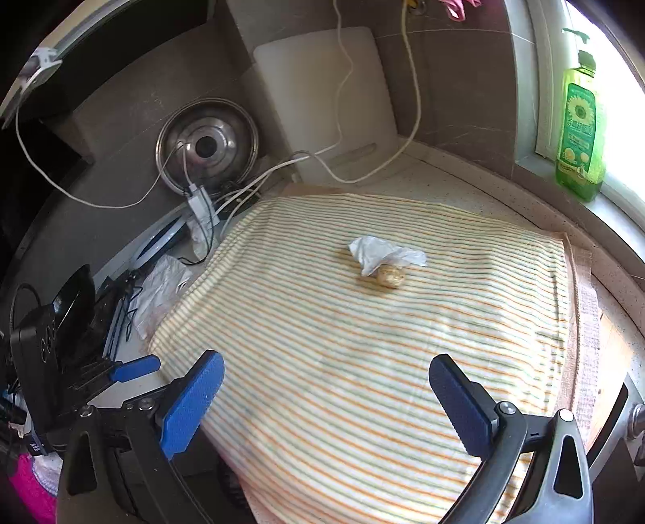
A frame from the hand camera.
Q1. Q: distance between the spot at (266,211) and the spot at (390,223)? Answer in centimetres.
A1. around 26.0 cm

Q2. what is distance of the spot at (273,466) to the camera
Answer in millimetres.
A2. around 187 mm

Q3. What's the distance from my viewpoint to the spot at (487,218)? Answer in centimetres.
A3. around 32.7 cm

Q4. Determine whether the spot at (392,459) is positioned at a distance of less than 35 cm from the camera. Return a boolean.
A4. true

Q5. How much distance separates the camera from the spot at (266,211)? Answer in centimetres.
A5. around 49.5 cm

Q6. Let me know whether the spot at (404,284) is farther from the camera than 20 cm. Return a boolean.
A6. true

